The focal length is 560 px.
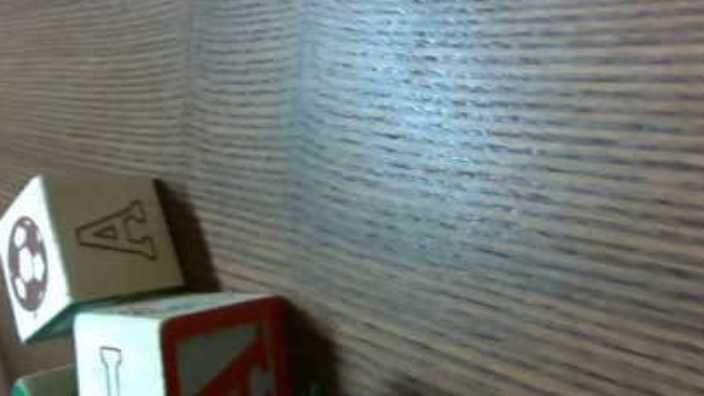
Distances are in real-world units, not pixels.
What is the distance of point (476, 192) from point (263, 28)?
0.058m

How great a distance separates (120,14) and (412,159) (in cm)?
10.1

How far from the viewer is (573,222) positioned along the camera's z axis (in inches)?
3.16

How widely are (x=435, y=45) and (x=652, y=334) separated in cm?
5.3

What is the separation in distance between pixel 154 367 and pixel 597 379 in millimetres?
68

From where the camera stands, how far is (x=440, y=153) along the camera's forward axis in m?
0.093

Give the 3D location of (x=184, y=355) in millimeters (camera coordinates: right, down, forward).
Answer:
(-29, 27, 93)

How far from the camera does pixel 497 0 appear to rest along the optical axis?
3.42 inches

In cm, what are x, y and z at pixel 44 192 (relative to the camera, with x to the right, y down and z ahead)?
(-6.6, -0.1, 11.6)

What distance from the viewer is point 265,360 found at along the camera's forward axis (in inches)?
4.21

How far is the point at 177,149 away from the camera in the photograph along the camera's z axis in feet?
0.444

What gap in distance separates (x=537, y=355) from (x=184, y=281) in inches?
3.32

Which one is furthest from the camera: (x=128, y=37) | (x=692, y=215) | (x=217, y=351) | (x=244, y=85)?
(x=128, y=37)

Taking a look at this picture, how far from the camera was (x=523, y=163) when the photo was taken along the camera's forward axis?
3.33 inches

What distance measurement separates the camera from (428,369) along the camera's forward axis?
0.309 ft

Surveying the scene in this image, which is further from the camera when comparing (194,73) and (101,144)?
(101,144)

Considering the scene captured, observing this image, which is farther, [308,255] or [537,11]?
[308,255]

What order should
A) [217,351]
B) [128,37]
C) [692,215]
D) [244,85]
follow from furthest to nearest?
[128,37]
[244,85]
[217,351]
[692,215]

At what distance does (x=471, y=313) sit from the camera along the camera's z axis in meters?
0.090

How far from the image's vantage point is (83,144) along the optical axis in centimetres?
16.3

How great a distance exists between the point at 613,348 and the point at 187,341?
6.6cm

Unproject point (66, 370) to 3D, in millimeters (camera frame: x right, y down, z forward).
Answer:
(-68, 41, 128)

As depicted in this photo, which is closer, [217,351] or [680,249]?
[680,249]
